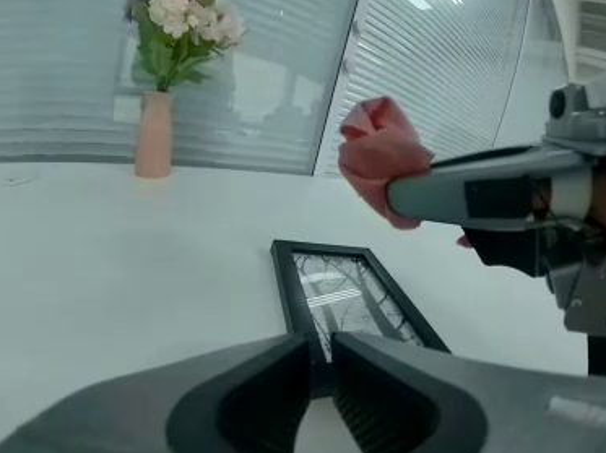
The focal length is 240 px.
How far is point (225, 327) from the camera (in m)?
0.147
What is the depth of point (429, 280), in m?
0.270
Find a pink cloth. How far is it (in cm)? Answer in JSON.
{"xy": [382, 150], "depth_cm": 13.5}
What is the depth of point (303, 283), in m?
0.198
